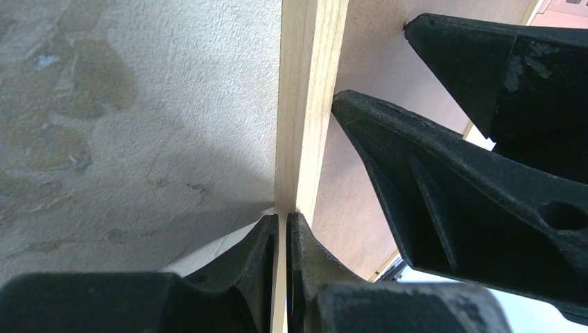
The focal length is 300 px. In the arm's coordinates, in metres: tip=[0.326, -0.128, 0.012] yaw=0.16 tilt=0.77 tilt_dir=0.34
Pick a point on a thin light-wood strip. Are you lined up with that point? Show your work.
Thin light-wood strip: pixel (309, 104)
Going straight down, the gripper lands at: (273, 211)
Gap right in the picture ≈ 0.010 m
Gap up in the picture ≈ 0.062 m
Picture right, in the arm's axes = (cos(yaw), sin(yaw)) = (cos(0.16), sin(0.16)) = (0.987, 0.159)
Picture up, in the arm's axes = (-sin(yaw), cos(yaw)) = (-0.159, 0.987)
Move = gap right × picture right + gap up × picture up = 0.010 × (0.987, 0.159) + 0.062 × (-0.159, 0.987) = (0.000, 0.063) m
Target = tip + move = (0.326, -0.128) + (0.000, 0.063) = (0.326, -0.065) m
Distance to move = √(0.000² + 0.063²) = 0.063 m
Lined up (within 0.02 m)? 0.063 ≥ 0.02, so no
